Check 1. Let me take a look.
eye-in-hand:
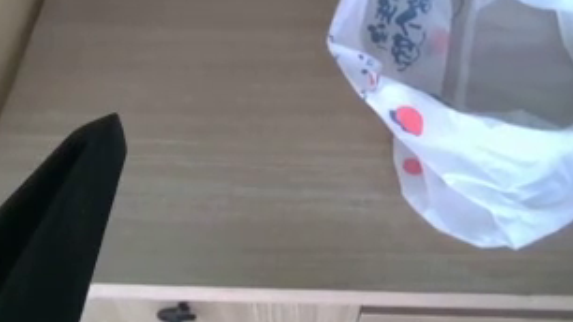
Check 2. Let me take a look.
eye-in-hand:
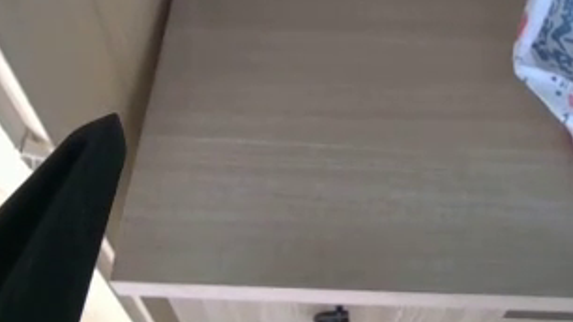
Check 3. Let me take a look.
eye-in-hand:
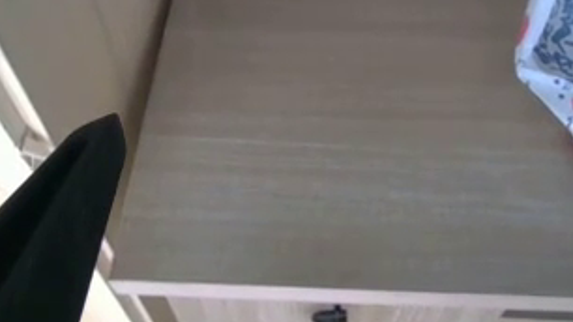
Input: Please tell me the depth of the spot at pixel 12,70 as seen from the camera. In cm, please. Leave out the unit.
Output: 35.3
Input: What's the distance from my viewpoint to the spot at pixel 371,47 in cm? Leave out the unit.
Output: 58.8
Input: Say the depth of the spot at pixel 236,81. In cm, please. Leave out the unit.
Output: 56.3
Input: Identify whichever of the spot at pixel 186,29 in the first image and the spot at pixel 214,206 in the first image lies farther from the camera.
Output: spot at pixel 186,29 in the first image
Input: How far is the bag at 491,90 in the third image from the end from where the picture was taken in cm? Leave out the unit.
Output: 54.9
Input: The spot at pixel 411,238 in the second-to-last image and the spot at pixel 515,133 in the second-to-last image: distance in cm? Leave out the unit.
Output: 14.4
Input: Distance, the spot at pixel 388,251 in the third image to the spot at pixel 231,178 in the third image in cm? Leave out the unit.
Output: 13.9
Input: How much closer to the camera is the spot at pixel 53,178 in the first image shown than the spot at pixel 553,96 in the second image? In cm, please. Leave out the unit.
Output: 37.3
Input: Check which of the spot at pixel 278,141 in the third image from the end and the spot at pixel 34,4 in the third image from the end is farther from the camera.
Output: spot at pixel 34,4 in the third image from the end
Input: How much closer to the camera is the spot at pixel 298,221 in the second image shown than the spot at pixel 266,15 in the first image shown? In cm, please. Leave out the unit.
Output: 12.8
